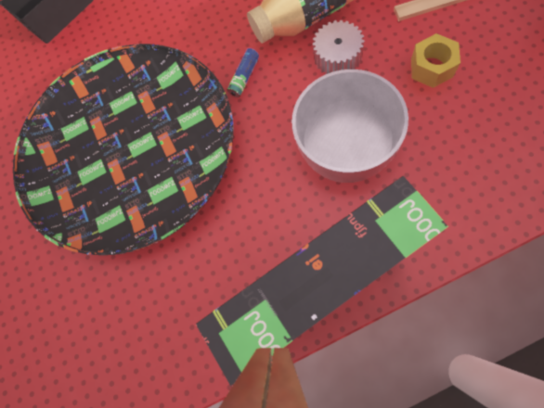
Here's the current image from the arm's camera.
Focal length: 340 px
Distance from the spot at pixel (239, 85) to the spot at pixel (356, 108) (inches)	5 in
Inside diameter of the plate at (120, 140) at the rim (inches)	9 in
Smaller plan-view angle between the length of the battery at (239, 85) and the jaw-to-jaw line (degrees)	68°
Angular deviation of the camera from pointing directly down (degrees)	20°
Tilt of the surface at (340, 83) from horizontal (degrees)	86°
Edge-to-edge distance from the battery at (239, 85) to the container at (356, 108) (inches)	3 in
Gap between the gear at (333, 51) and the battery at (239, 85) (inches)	2 in
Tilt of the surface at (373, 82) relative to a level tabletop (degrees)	87°
